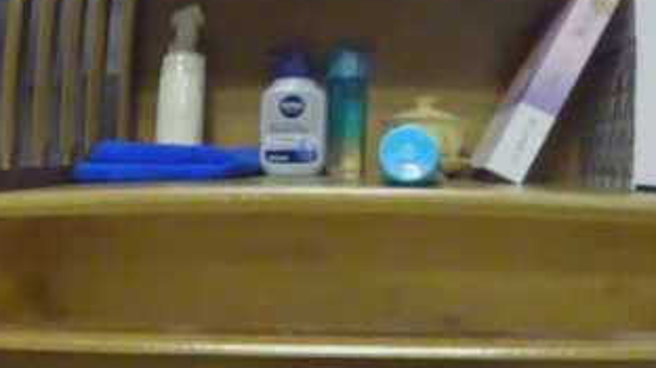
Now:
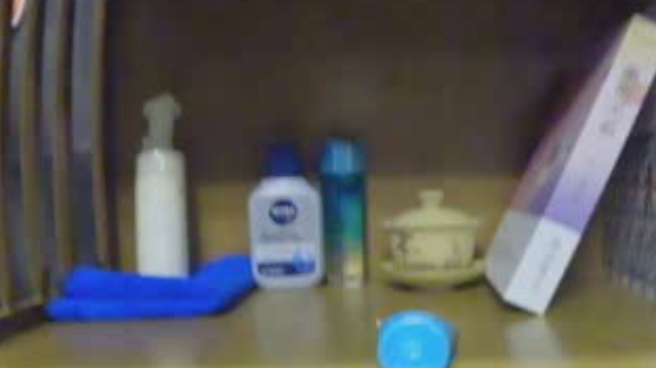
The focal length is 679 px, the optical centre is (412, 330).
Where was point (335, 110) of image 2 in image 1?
[343, 27]
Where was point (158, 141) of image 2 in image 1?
[183, 45]
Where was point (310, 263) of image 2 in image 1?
[312, 153]
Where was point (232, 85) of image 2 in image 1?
[253, 2]
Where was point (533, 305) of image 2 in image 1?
[511, 175]
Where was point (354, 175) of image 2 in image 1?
[357, 80]
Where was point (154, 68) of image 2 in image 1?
out of view
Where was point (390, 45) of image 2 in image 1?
out of view
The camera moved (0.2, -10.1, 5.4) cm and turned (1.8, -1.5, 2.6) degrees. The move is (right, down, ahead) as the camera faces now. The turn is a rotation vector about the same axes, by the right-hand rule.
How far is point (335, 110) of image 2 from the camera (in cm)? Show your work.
Match in image 1: (343, 27)
Lens distortion: too large to triangulate
Depth ≈ 58.3 cm
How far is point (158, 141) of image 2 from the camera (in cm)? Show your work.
Match in image 1: (183, 45)
Lens distortion: too large to triangulate
Depth ≈ 55.6 cm
